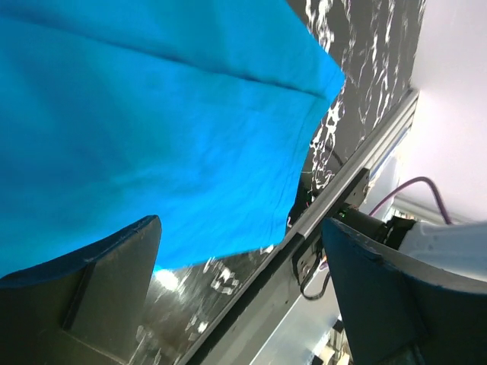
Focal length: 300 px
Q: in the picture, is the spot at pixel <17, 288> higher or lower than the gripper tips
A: Lower.
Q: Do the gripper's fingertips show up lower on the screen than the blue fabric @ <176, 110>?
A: Yes.
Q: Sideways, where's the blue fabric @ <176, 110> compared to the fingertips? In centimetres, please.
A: 3.6 cm to the left.
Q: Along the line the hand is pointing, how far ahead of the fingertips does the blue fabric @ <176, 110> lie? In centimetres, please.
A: 5.5 cm.
